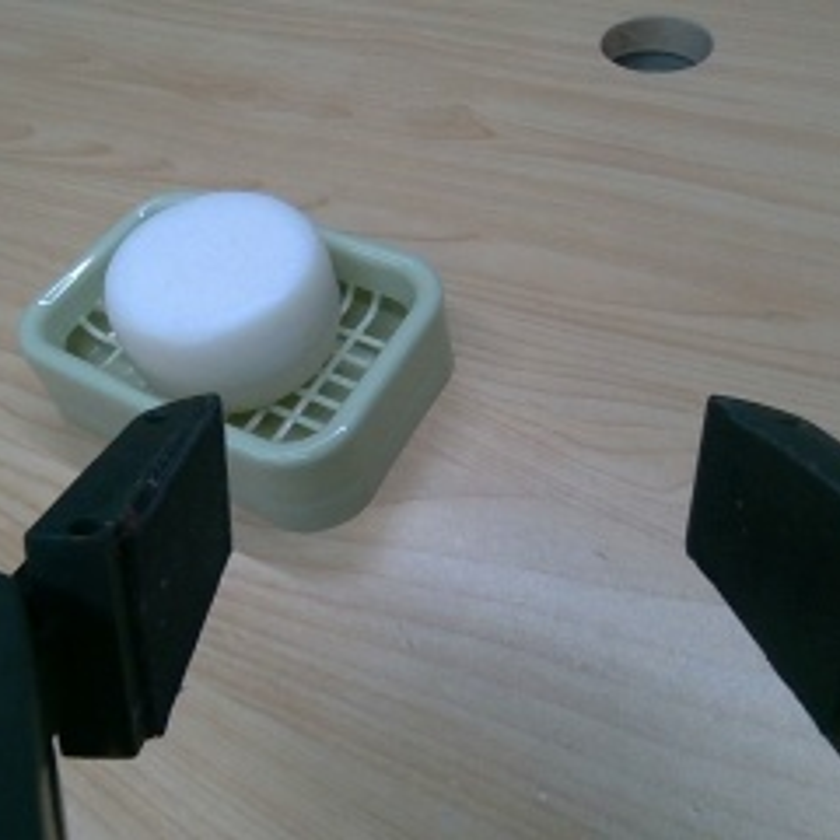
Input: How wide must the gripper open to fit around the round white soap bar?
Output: 63 mm
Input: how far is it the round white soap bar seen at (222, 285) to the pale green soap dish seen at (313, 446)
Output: 51 mm
